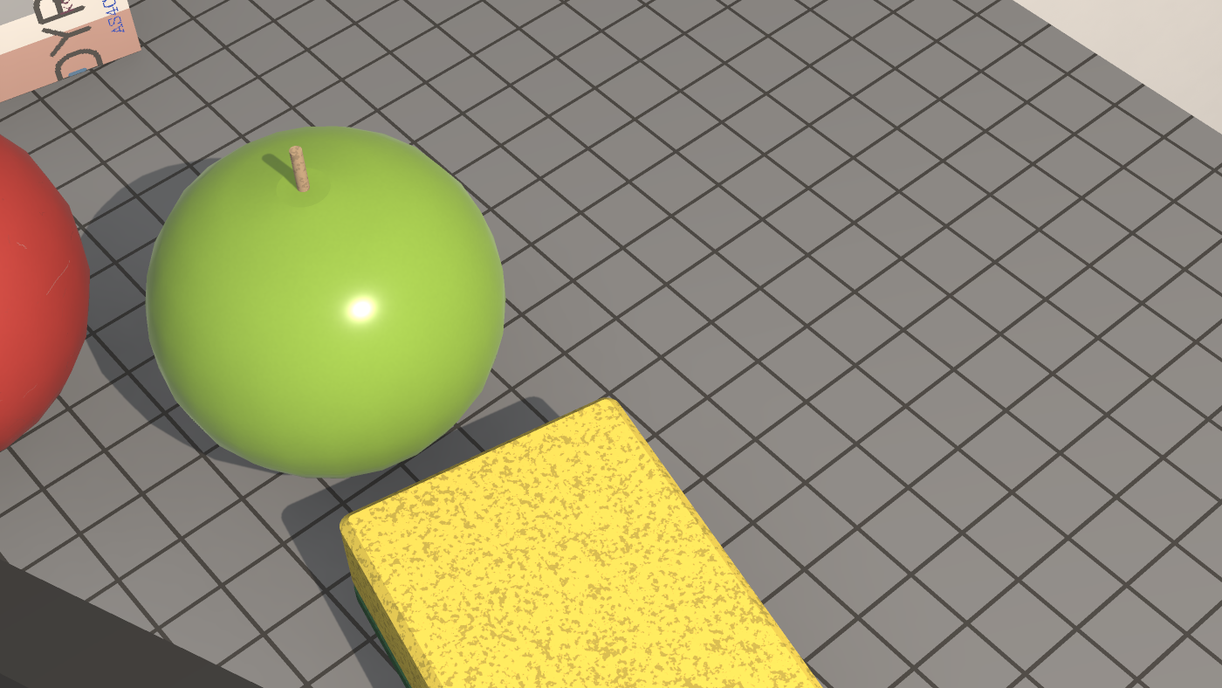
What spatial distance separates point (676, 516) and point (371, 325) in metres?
0.069

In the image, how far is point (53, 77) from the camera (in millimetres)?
488

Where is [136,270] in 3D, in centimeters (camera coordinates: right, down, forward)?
(-11.2, -1.7, 44.9)

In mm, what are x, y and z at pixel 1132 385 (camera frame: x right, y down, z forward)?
(116, 9, 420)

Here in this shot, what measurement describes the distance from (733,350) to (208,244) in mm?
124

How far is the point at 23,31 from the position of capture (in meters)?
0.474

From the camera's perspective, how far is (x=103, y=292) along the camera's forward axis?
17.50 inches

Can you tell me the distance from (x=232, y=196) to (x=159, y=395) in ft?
0.238

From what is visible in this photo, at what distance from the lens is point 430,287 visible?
1.208ft

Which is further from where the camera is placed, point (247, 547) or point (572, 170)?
point (572, 170)

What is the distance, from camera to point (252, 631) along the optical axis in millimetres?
385

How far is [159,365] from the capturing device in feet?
1.270

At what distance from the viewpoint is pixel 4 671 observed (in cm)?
24.4

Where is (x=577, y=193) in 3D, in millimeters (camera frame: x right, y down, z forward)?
(-8, -37, 461)

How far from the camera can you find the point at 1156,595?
386mm

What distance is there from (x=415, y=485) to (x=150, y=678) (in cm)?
13.3

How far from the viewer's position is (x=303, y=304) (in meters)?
0.359

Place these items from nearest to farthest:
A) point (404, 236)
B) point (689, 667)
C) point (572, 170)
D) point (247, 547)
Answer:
point (689, 667)
point (404, 236)
point (247, 547)
point (572, 170)

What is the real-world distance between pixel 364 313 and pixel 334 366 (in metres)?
0.012

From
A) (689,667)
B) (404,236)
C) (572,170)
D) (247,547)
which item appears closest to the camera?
(689,667)

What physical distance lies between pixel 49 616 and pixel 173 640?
0.139m

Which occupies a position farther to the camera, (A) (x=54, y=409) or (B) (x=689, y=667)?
(A) (x=54, y=409)
